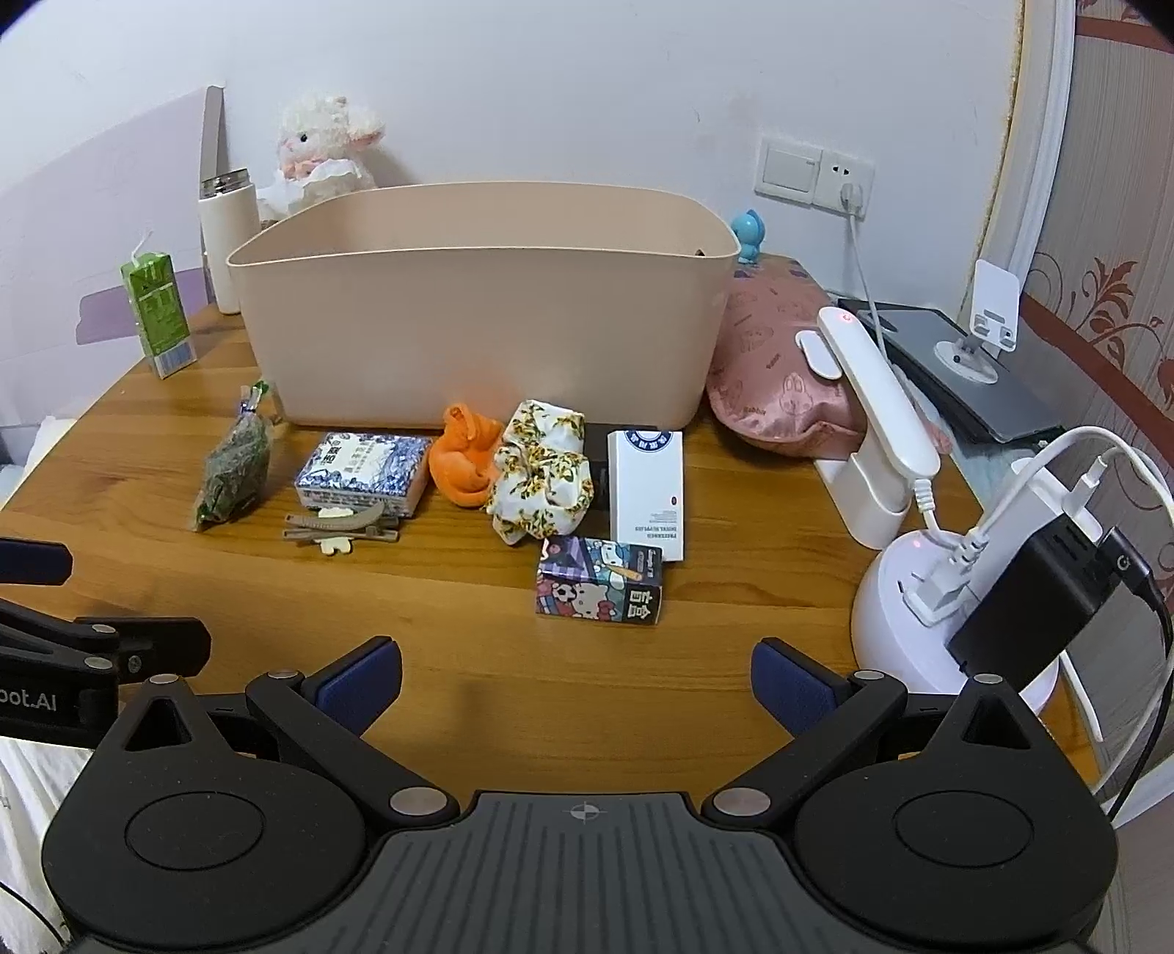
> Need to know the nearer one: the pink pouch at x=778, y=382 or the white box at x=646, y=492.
the white box
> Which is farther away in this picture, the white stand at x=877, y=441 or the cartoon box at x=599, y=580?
the white stand
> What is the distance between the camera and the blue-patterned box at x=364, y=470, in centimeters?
~25.8 centimeters
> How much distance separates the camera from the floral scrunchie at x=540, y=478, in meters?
~0.239 meters
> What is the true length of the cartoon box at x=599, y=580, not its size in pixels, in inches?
~2.0 inches
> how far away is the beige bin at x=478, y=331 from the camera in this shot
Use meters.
~0.262 meters
